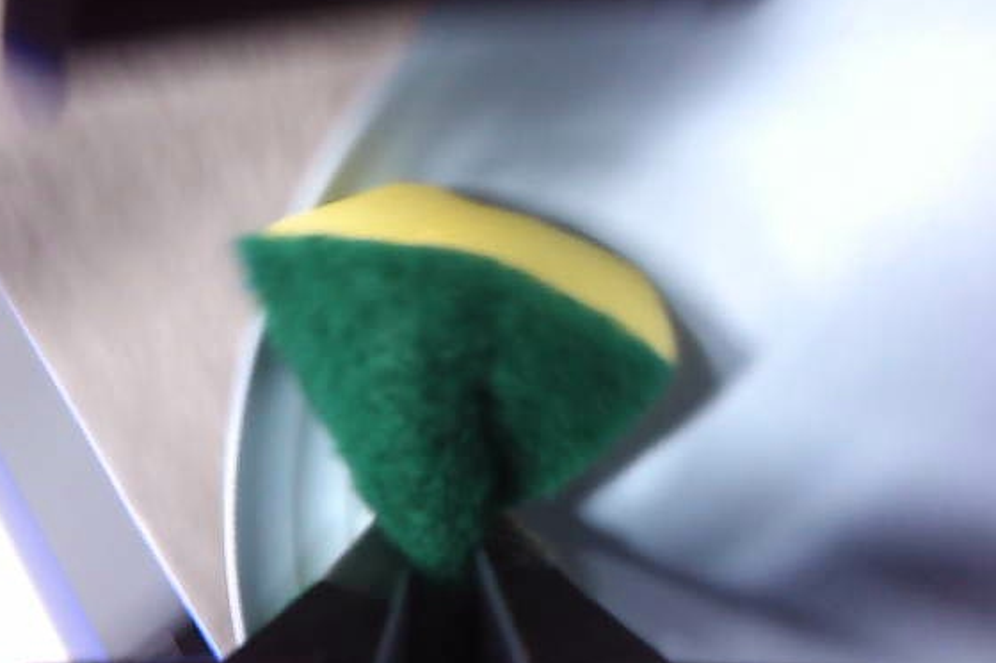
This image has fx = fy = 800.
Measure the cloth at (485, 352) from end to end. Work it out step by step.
Real size: about 6.5 cm
Edges: (389, 185), (563, 485)
Size in the image = sqrt((563 - 389)^2 + (485 - 185)^2) = 347 px
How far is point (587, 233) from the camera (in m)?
0.156
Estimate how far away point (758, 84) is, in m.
0.135
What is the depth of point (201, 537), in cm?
25.8
